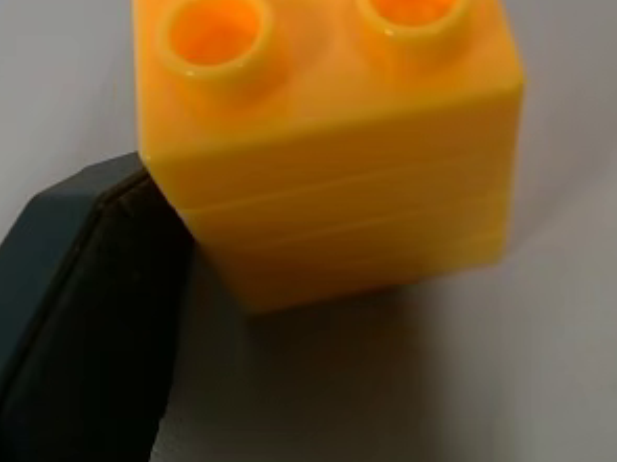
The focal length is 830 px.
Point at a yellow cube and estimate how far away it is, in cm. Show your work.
Position in the image: (321, 74)
Edges: (137, 98), (510, 35)
Size in pixels = √((510 - 137)² + (98 - 35)²) = 378 px
True size ≈ 3.1 cm
Distance from the camera = focal length · true size / size in pixels = 830 · 3.1 / 378 = 6.8 cm
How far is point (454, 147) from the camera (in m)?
0.07
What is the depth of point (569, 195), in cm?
10.2
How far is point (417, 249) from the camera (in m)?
0.09
